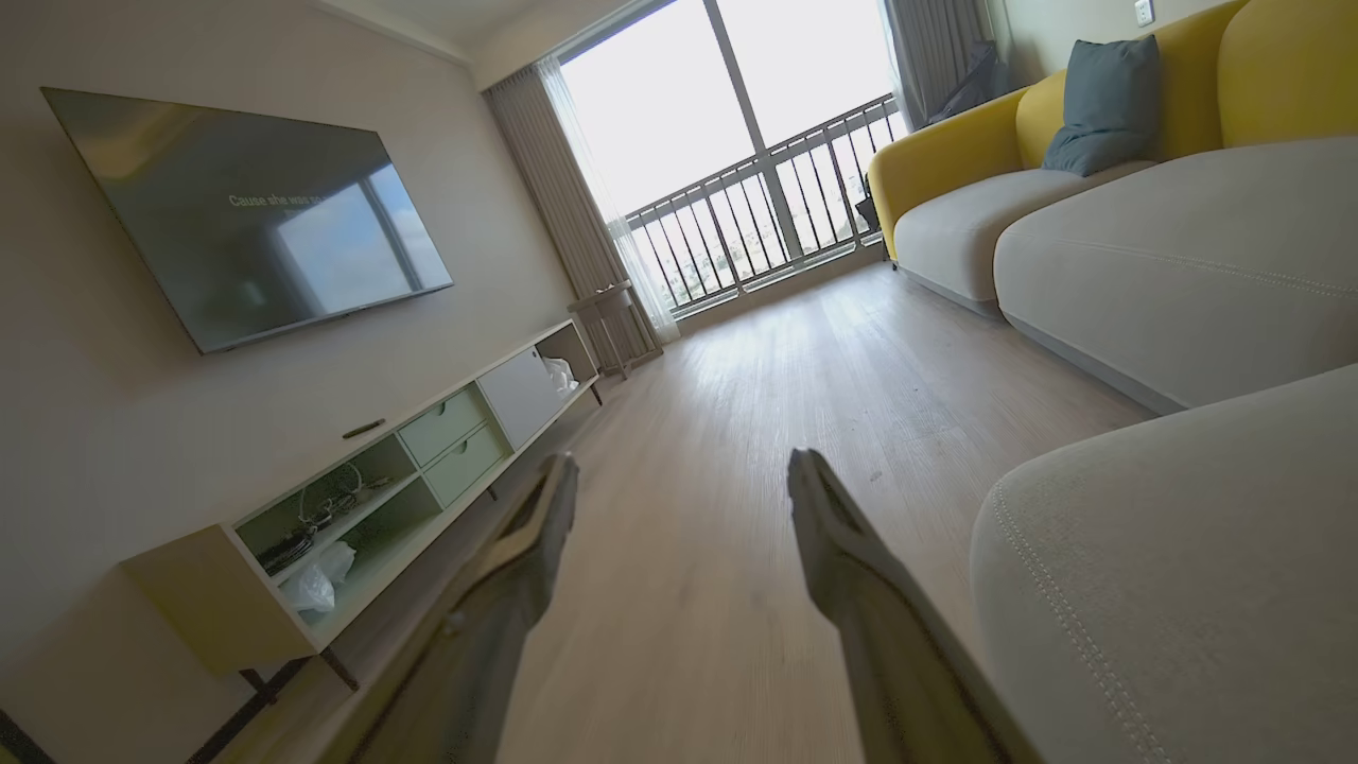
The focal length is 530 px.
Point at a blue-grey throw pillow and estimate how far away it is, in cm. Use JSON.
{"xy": [1099, 105], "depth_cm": 140.6}
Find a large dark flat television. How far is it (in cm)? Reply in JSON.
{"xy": [256, 212], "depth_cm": 161.7}
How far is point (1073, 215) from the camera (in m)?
1.127
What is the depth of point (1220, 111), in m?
1.197
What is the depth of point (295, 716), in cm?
122.9
